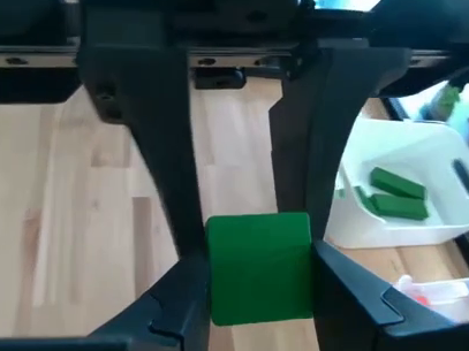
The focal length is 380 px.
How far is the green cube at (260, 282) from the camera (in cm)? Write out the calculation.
Physical size ≈ 2.8 cm
Endpoints: (257, 215), (263, 321)
Size in pixels = √((263 − 257)² + (321 − 215)²) = 106 px
Distance = focal length × physical size ÷ size in pixels = 380 × 2.8 ÷ 106 = 10.0 cm
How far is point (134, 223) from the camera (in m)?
0.389
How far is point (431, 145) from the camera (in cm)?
49.7
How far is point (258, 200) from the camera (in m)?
0.445
